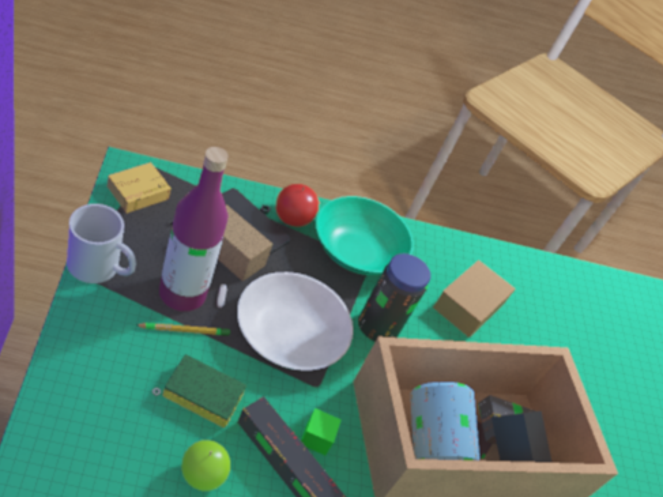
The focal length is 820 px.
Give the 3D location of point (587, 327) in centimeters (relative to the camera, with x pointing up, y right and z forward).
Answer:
(-13.8, 44.2, 149.1)

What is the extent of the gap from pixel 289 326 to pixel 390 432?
0.26 metres

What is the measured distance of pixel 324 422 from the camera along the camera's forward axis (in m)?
1.16

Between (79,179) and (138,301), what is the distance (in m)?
1.08

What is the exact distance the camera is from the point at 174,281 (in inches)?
47.60

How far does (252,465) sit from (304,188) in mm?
500

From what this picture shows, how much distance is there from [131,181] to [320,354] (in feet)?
1.44

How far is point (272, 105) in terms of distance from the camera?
8.716ft

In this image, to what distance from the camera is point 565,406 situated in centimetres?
124.8

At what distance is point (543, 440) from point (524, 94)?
1.26m

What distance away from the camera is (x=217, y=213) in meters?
1.12

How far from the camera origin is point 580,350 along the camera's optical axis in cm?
145.0

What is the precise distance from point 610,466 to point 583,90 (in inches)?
55.53

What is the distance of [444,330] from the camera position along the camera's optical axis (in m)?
1.39

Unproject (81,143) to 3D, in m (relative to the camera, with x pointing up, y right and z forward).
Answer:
(0.304, -0.725, 2.298)

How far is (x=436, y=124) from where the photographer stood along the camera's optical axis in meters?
2.83

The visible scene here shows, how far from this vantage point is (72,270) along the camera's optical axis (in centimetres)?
123.2

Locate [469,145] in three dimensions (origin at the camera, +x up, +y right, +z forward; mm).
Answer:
(346, 454, 2805)
